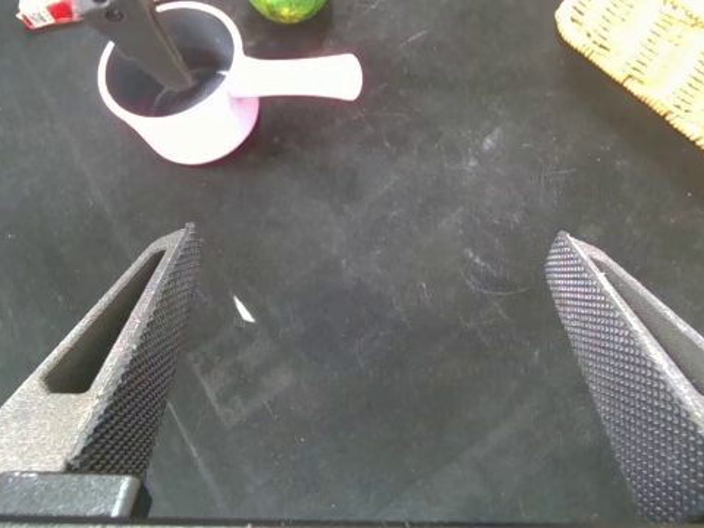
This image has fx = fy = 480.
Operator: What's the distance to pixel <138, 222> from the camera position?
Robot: 30.4 centimetres.
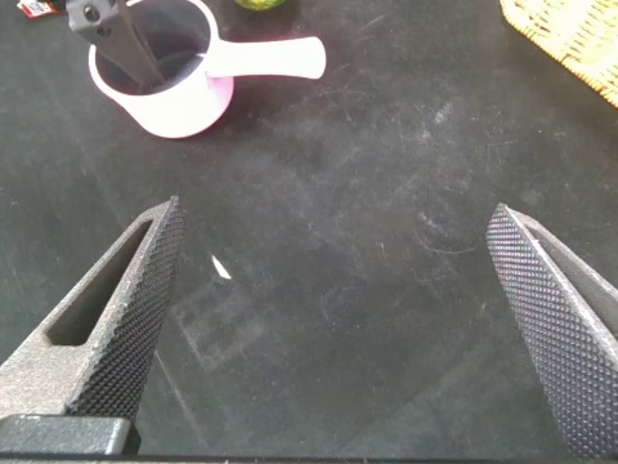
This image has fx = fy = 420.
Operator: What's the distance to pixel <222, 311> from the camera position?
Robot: 26.5 centimetres.
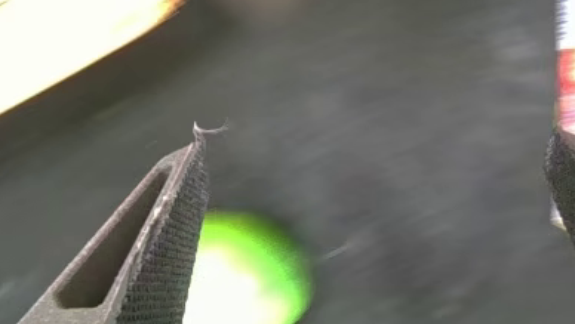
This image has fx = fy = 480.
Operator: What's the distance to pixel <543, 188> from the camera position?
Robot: 22.7 centimetres.
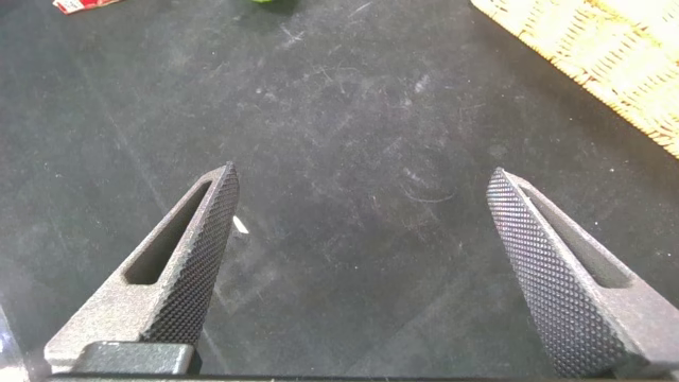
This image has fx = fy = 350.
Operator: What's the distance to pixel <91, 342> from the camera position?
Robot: 7.2 centimetres.
